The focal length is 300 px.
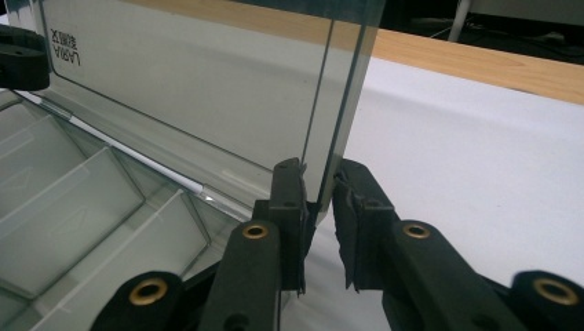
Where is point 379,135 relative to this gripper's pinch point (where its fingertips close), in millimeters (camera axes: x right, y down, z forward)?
(46, -25, 75)

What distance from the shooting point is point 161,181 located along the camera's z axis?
12.3cm

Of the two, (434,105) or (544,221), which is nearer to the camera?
(544,221)

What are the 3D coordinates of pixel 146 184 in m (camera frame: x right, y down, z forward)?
(-0.072, 0.009, 0.148)

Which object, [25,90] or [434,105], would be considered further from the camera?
[434,105]

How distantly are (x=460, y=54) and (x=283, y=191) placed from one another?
0.28m

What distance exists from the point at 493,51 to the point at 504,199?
202 mm

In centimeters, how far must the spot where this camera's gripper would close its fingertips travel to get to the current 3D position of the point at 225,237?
5.4

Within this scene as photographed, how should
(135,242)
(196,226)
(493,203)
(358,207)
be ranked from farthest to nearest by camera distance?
(493,203) → (196,226) → (135,242) → (358,207)

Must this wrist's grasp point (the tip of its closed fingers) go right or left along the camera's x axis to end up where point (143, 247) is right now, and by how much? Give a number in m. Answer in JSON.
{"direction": "left", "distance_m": 0.061}

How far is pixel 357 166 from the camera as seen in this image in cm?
9.9

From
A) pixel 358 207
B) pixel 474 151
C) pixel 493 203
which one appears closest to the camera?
pixel 358 207

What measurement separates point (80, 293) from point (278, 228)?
2.66 inches

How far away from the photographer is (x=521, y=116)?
191 mm

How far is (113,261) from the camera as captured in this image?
0.10 meters

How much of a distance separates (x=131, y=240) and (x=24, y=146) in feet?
0.32

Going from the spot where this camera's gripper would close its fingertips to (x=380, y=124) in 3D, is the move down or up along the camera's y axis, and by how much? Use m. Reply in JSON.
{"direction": "up", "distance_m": 0.033}

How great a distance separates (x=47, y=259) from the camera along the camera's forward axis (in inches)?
5.03

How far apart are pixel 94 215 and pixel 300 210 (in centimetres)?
11.5

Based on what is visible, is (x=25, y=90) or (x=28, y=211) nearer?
(x=28, y=211)

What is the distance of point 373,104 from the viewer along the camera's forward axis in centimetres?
20.9

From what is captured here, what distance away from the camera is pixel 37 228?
0.12 m

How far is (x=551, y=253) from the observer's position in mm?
131

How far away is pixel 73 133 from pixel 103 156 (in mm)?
39

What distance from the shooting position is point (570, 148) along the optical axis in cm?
17.1

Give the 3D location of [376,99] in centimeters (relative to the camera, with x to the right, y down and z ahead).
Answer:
(6.0, -4.6, 21.2)

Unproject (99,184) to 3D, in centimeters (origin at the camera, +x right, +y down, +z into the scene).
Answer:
(-8.7, 0.9, 13.6)
